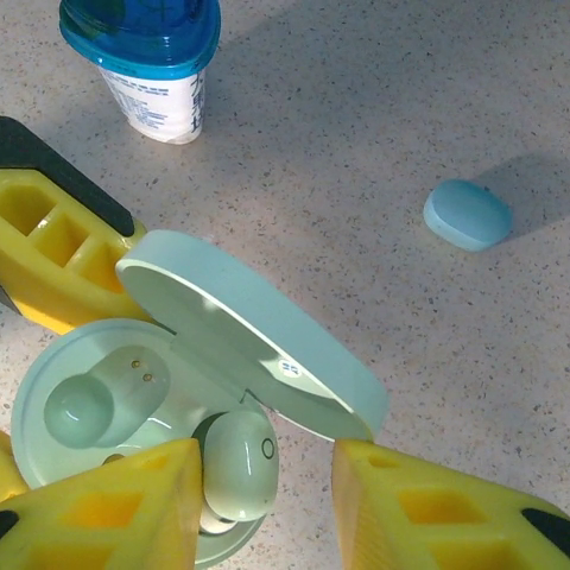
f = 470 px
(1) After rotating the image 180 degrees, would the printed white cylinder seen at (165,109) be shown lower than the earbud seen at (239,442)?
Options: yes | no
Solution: yes
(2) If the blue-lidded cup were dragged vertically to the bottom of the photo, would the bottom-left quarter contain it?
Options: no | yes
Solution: yes
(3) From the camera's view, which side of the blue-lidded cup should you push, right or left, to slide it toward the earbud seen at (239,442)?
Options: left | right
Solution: left
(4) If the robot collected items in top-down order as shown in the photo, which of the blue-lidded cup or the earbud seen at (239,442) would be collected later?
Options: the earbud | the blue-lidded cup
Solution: the earbud
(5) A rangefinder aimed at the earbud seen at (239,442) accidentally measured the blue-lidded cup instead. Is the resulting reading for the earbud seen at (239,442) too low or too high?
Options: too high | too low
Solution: too high
